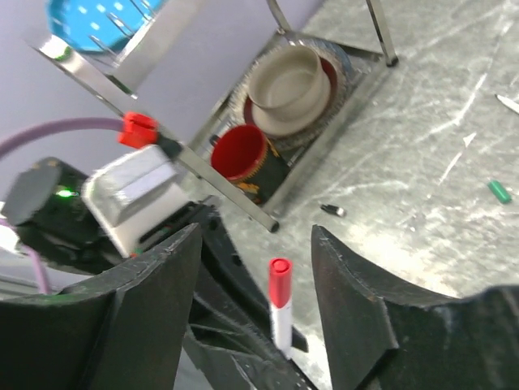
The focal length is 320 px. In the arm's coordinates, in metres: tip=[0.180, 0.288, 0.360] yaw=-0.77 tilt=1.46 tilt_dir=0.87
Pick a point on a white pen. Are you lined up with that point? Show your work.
White pen: pixel (280, 267)
Where the gripper would land if it went straight down: (283, 252)
Offset right in the picture ≈ -0.001 m
Offset up in the picture ≈ -0.008 m
Picture right, in the arm's axes = (cos(yaw), sin(yaw)) = (cos(-0.77), sin(-0.77)) = (0.718, -0.696)
Picture up, in the arm's axes = (-sin(yaw), cos(yaw)) = (0.696, 0.718)
Move = offset right × picture right + offset up × picture up = -0.001 × (0.718, -0.696) + (-0.008) × (0.696, 0.718) = (-0.006, -0.005) m
Target = tip + move = (0.180, 0.288) + (-0.006, -0.005) = (0.174, 0.283) m
Length of the move = √((-0.006)² + (-0.005)²) = 0.008 m
Lined up (within 0.02 m)? 0.008 < 0.02, so yes
